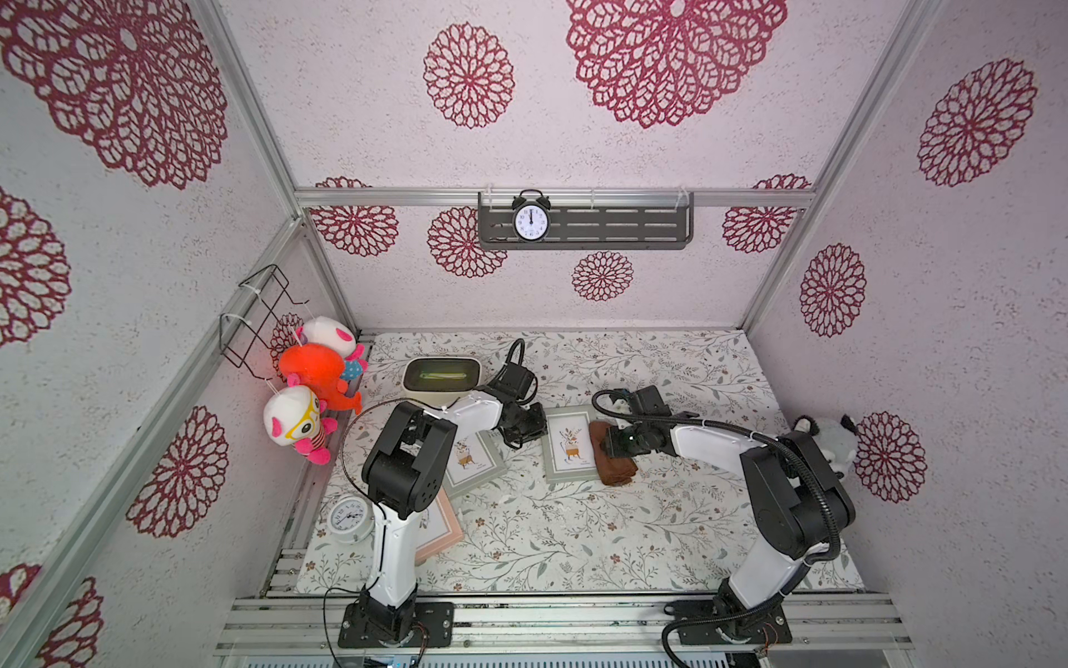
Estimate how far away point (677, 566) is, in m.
0.83
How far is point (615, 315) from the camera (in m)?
1.26
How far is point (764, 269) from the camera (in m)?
1.13
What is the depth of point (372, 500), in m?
0.56
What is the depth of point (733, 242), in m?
1.06
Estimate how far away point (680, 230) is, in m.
0.96
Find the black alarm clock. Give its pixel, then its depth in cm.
(530, 219), 91.3 cm
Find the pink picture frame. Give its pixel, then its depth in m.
(439, 529), 0.862 m
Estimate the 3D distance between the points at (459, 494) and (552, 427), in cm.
27.4
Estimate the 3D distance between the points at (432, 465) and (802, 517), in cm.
45.4
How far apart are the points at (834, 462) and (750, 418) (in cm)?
28.4
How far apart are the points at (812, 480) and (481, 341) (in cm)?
88.8
